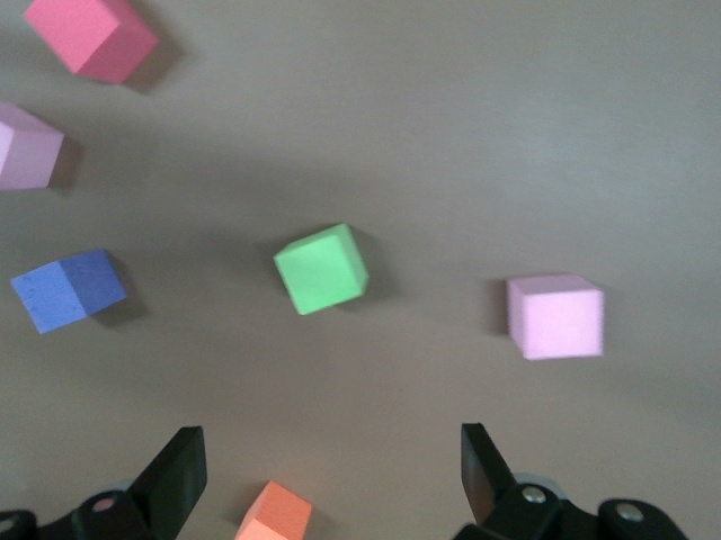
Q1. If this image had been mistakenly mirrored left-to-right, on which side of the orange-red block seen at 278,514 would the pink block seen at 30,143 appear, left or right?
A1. right

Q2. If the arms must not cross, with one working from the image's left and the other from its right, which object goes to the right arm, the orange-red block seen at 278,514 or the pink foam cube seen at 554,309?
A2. the pink foam cube

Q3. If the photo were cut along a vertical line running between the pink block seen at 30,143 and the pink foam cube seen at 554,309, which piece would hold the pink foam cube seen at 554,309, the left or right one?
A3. right

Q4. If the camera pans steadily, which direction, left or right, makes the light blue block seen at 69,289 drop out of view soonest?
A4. right

